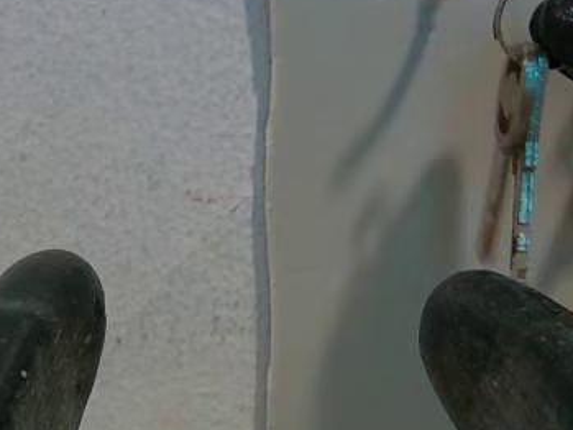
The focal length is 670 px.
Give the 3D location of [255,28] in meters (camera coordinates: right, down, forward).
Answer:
(-0.008, -0.048, 0.172)

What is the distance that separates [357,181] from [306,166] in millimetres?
15

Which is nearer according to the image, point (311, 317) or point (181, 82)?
point (181, 82)

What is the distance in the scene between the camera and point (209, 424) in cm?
20.1

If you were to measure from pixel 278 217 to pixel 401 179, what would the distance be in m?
0.036

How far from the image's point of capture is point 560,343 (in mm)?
77

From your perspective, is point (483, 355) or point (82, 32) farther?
point (82, 32)

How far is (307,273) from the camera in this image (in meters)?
0.193

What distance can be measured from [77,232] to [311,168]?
0.066 meters

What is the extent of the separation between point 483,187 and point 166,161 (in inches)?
3.54

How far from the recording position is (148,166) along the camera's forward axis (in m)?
0.176

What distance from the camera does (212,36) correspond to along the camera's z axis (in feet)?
0.561

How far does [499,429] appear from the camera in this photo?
8.5 centimetres

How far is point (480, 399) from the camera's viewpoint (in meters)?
0.090

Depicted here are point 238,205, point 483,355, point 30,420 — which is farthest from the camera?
point 238,205

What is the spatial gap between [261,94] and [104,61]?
0.042 meters

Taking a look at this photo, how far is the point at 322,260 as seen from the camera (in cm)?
19.3

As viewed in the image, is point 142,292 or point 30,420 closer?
point 30,420

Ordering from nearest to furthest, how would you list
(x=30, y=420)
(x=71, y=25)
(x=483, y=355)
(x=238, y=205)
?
(x=30, y=420) < (x=483, y=355) < (x=71, y=25) < (x=238, y=205)

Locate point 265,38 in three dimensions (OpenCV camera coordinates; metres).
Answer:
(-0.006, -0.046, 0.173)

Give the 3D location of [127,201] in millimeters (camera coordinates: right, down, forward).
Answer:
(-43, -4, 177)

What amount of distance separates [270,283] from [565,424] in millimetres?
127

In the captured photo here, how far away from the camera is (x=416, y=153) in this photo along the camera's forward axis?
0.619 feet
